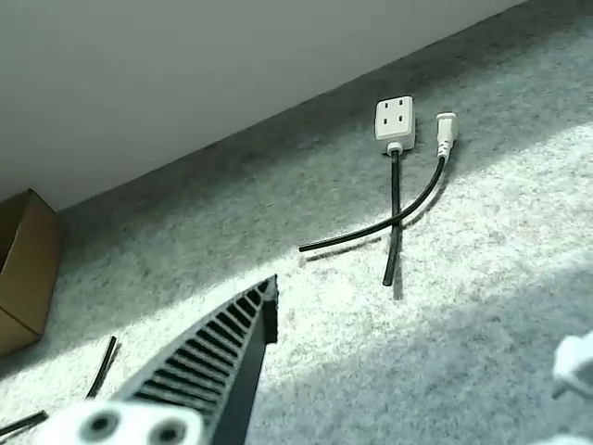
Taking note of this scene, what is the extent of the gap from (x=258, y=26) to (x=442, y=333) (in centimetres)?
32.2

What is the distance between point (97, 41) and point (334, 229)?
27.5 centimetres

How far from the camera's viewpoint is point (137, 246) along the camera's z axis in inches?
14.16

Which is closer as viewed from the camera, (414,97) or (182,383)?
(182,383)

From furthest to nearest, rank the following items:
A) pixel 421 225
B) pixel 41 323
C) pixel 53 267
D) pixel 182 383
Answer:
pixel 53 267
pixel 41 323
pixel 421 225
pixel 182 383

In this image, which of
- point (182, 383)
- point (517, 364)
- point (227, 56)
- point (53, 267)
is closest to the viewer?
point (182, 383)

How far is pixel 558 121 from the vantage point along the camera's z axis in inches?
11.60

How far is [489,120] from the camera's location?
1.051 feet

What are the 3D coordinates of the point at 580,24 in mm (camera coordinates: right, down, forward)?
(258, -179, 376)

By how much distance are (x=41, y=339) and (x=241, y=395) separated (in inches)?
11.43

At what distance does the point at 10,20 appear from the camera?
34.9cm

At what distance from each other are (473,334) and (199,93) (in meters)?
0.337

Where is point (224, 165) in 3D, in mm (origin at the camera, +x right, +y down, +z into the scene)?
(-69, -55, 408)

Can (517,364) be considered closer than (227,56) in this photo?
Yes

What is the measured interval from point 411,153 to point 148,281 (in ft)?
0.737

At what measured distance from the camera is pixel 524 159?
0.278 meters

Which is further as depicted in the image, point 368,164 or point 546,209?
point 368,164

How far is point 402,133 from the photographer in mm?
316

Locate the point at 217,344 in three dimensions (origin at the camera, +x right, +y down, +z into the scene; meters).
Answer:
(-0.018, 0.028, 0.097)

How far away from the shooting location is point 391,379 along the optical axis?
0.204 meters

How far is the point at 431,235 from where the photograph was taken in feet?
0.847

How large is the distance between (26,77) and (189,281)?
25.0 cm

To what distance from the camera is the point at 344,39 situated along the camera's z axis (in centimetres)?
42.2
